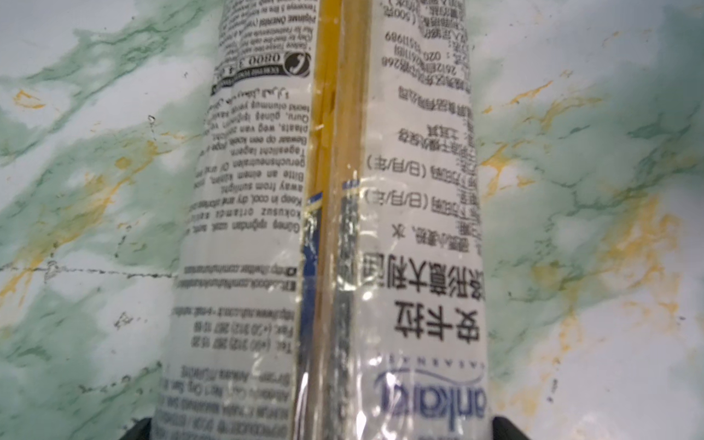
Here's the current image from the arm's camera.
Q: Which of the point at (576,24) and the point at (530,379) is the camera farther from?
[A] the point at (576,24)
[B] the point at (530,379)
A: A
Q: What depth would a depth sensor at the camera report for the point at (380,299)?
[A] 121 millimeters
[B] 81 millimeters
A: B
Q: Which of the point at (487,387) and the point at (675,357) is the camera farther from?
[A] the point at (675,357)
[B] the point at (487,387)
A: A
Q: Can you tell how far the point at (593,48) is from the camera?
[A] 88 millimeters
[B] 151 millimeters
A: B
